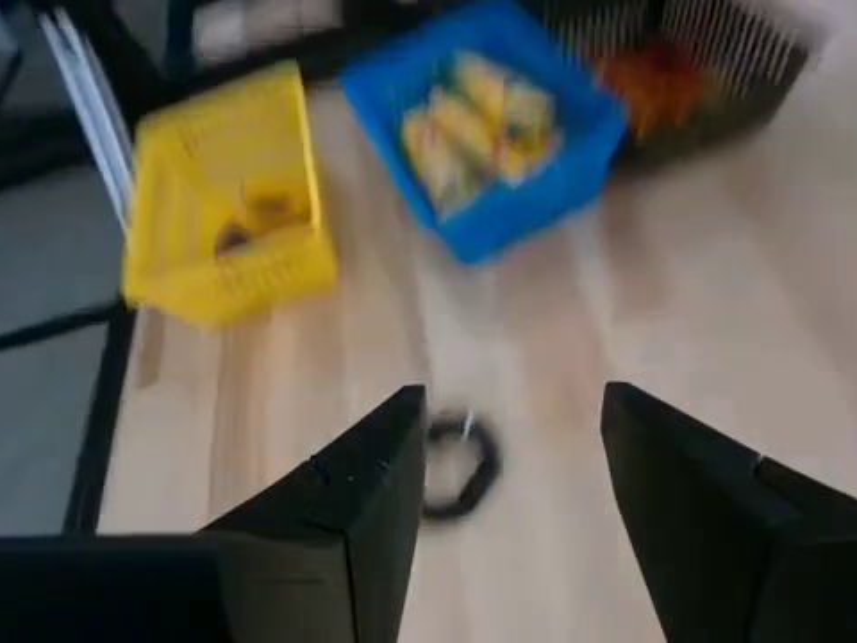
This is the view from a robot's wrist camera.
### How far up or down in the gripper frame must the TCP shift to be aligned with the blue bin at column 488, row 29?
up: 9.7 centimeters

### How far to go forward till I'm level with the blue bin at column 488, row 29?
approximately 30.6 centimeters

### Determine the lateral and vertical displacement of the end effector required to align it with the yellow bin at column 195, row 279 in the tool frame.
left: 15.6 centimeters, then down: 3.2 centimeters

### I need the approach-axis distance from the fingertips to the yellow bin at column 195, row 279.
approximately 19.3 centimeters

